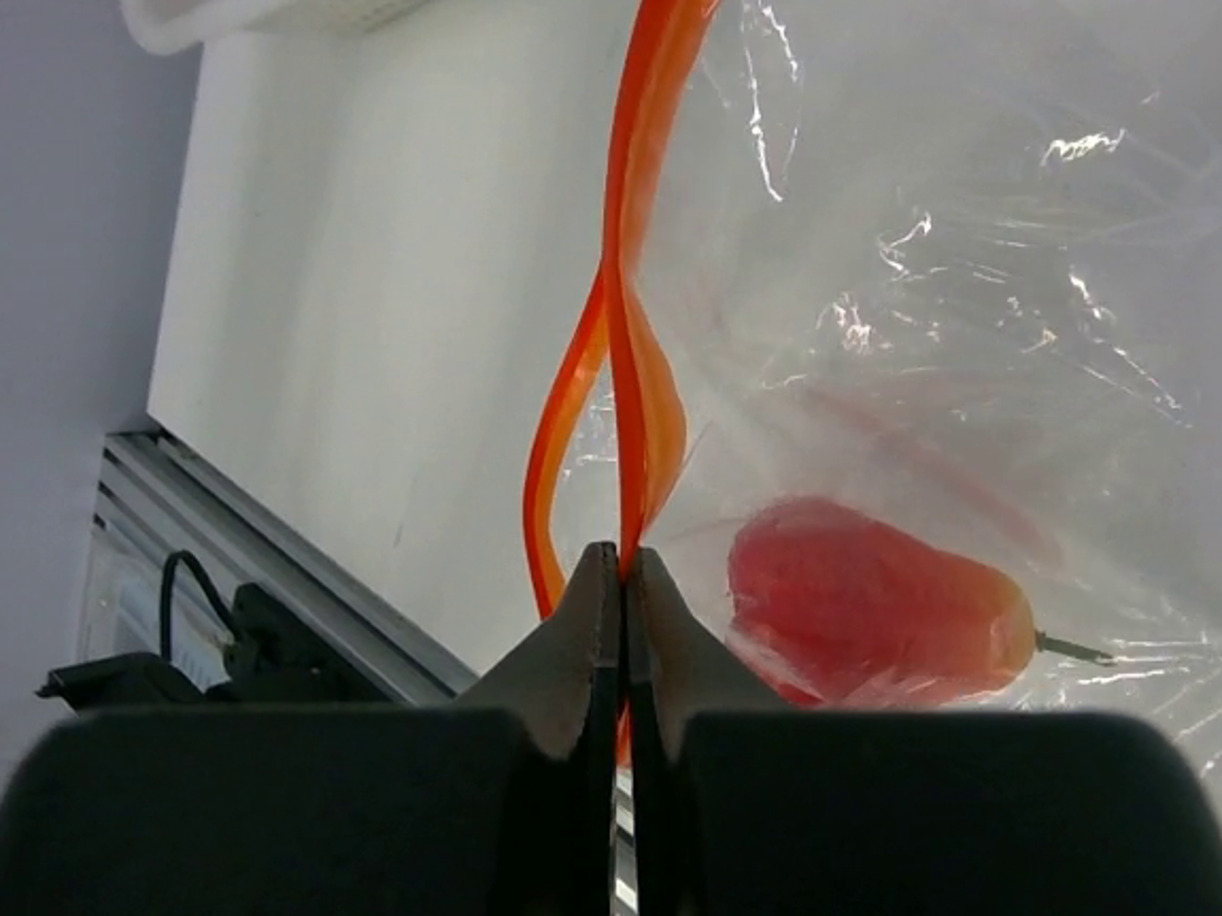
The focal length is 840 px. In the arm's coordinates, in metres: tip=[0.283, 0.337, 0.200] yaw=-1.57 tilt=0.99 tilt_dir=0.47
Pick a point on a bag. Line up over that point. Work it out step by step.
Bag: pixel (944, 313)
Where the gripper would land: (919, 492)
Error right in the picture ≈ 0.008 m
Error up in the picture ≈ 0.064 m
Picture right, in the arm's axes = (cos(yaw), sin(yaw)) = (cos(-1.57), sin(-1.57)) = (0.001, -1.000)
Picture up, in the arm's axes = (-sin(yaw), cos(yaw)) = (1.000, 0.001)
Move = error right × picture right + error up × picture up = 0.008 × (0.001, -1.000) + 0.064 × (1.000, 0.001) = (0.064, -0.008) m
New position = tip + move = (0.283, 0.337) + (0.064, -0.008) = (0.347, 0.329) m
Length of the move = √(0.064² + (-0.008)²) = 0.064 m
Lined up already (within 0.02 m)? 0.064 ≥ 0.02, so no
